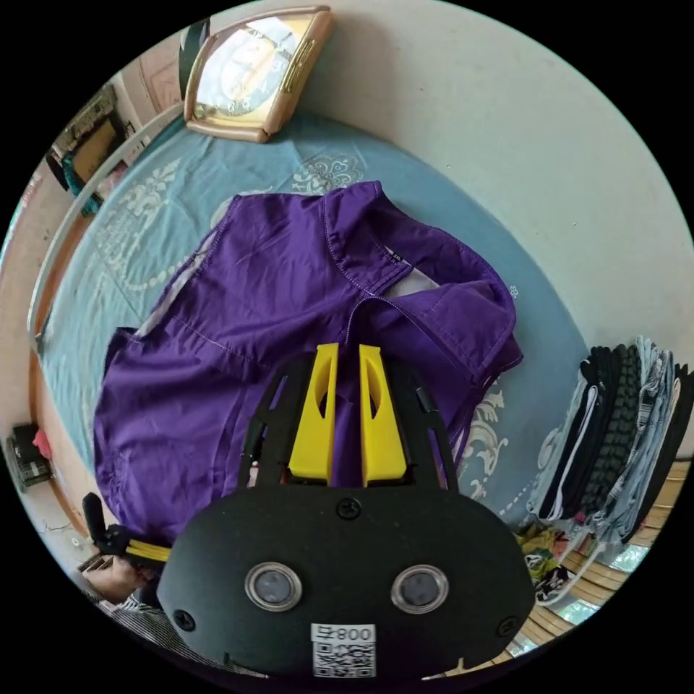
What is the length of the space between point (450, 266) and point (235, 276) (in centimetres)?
32.6

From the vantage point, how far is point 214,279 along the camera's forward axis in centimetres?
25.3

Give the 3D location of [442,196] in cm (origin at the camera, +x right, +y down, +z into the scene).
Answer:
(18.7, -31.8, 31.9)

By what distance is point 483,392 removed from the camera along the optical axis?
0.948 feet

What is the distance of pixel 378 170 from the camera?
306 millimetres

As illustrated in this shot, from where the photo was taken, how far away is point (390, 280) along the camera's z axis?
26.7 cm

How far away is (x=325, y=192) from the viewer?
0.938 feet

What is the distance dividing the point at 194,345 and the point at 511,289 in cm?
55.9

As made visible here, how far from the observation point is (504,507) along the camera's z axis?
0.31 meters

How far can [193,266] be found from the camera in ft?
0.82

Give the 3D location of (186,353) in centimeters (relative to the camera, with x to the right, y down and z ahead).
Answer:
(-22.6, 0.2, 22.6)

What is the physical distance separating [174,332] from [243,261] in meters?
0.15

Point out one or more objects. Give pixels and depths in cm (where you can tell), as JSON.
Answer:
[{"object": "blue patterned bed cover", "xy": [137, 217]}, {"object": "pale wall", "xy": [520, 144]}, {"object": "gold-framed clock", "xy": [253, 68]}, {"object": "jacket", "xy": [239, 318], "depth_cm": 25.1}]

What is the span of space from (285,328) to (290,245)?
5.14 inches

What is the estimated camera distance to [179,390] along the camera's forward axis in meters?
0.21
